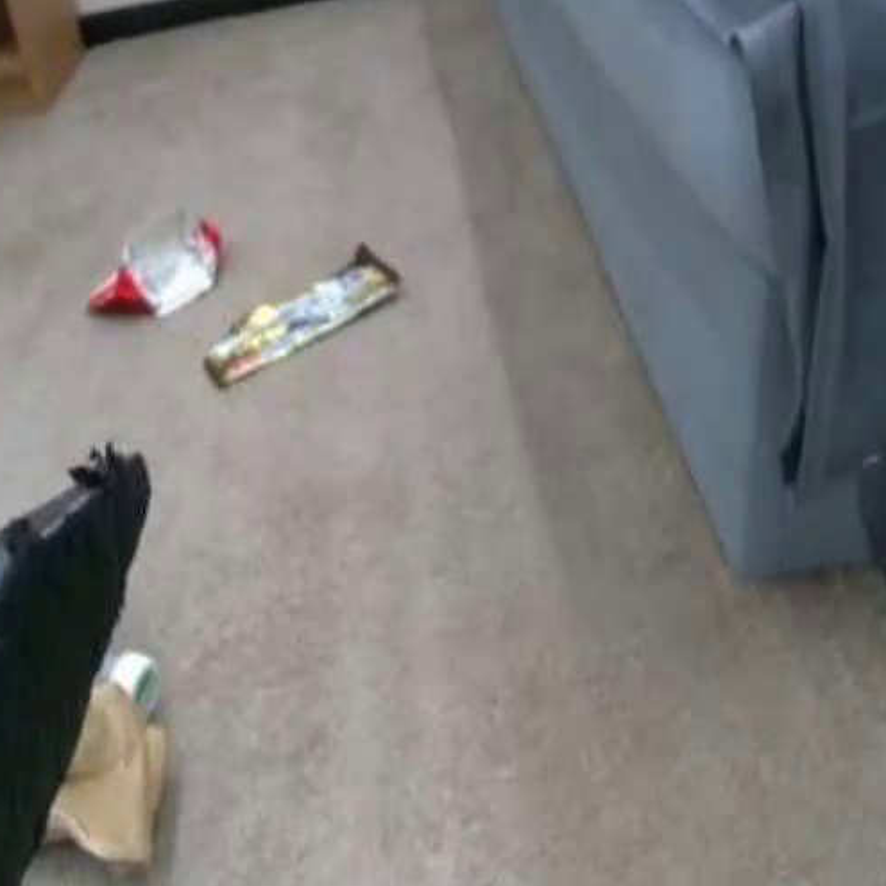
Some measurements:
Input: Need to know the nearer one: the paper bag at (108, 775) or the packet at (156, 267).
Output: The paper bag.
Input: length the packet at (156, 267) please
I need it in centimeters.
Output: 15.9 cm.
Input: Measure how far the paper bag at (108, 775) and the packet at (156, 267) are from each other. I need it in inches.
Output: 22.7 in.
